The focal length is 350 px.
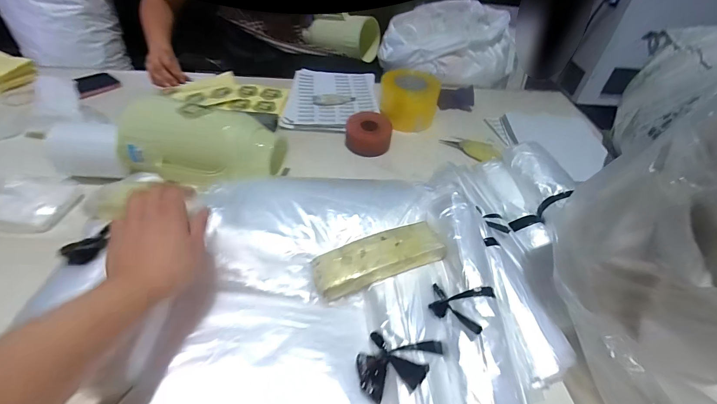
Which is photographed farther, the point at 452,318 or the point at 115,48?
the point at 115,48

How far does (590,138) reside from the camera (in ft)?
2.93

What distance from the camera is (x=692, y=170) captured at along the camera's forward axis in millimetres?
293

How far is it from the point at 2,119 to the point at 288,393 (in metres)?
0.82

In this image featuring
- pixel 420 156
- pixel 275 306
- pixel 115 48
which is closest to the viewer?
pixel 275 306

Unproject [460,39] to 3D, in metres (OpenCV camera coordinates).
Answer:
(0.294, -0.466, 0.968)

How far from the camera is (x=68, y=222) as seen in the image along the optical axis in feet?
1.85

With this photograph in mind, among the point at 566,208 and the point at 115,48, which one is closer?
the point at 566,208

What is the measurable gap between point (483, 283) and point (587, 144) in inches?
27.98

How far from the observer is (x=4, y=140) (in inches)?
27.93

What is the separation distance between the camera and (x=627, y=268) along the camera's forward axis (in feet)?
1.12

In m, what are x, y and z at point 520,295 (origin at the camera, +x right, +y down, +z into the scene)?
(0.210, 0.121, 0.442)

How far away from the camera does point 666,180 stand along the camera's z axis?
303 millimetres

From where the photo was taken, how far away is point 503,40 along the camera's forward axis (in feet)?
3.43

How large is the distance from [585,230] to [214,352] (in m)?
0.43

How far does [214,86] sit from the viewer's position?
0.87m

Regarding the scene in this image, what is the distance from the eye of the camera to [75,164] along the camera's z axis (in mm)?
647

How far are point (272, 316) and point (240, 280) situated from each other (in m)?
0.06

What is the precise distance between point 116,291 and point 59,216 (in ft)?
1.24

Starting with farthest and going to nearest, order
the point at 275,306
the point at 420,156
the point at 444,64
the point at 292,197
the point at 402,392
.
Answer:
the point at 444,64 > the point at 420,156 > the point at 292,197 > the point at 275,306 > the point at 402,392

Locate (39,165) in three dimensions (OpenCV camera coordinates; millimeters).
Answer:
(-624, -73, 699)

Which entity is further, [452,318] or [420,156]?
[420,156]
